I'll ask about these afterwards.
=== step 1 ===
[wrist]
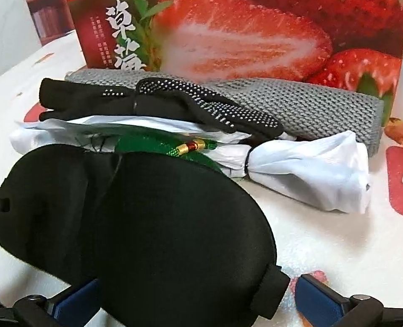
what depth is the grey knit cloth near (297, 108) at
Somewhere near 224 mm.
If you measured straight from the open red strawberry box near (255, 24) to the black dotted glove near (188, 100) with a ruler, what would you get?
Approximately 88 mm.
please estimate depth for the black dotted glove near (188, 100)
226 mm, roughly.
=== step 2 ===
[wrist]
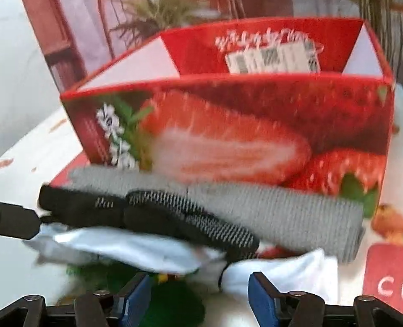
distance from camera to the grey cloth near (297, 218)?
223 mm from the camera.
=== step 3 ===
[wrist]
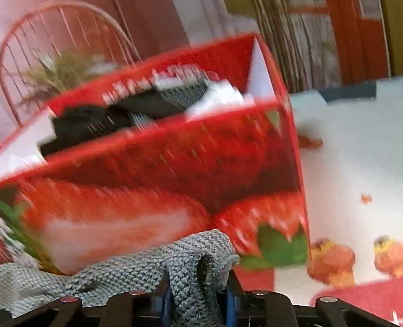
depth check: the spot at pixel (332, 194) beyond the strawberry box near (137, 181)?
yes
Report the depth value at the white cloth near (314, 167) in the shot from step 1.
Close to 183 mm.
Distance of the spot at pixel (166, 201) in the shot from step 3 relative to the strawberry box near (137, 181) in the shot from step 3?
I'd say 22 mm.
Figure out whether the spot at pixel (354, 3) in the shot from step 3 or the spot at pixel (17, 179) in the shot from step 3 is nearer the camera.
The spot at pixel (17, 179) in the shot from step 3 is closer.
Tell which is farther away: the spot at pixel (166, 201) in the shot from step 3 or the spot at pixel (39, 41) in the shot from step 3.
Probably the spot at pixel (39, 41) in the shot from step 3.
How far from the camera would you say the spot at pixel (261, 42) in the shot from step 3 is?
Around 304 mm.
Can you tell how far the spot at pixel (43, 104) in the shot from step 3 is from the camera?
Depth: 742 mm.
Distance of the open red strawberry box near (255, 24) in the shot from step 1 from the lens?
Around 237 mm.
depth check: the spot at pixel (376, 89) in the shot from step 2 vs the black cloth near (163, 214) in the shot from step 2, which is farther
The black cloth near (163, 214) in the shot from step 2 is farther.
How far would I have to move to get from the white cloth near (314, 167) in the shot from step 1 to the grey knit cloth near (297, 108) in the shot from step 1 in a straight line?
The distance is about 60 mm.
